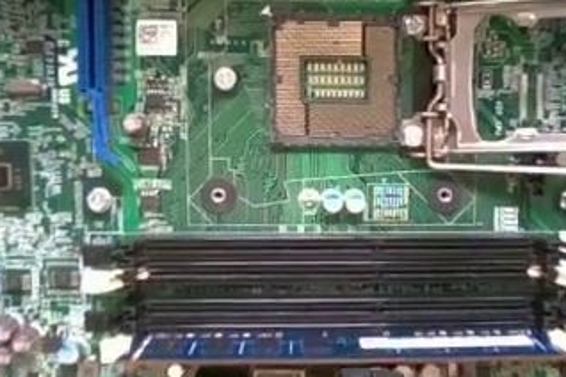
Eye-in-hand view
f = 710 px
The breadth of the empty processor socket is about 3.9cm.
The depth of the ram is 22.0cm.
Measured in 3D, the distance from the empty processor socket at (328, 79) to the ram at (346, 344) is 8.5cm.
